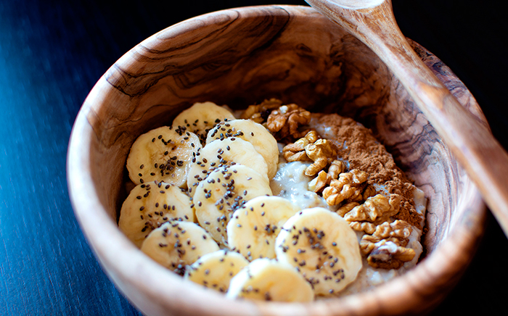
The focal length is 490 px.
To fit around the banana slice near 320,249, the fingers should spread 31 mm.
Seen from the camera, the banana slice near 320,249 lies at a depth of 173 mm.
The banana slice near 320,249 lies at a distance from the walnut piece near 388,245 of about 27 mm.
From the image, the width of the walnut piece near 388,245 is estimated at 17 mm.
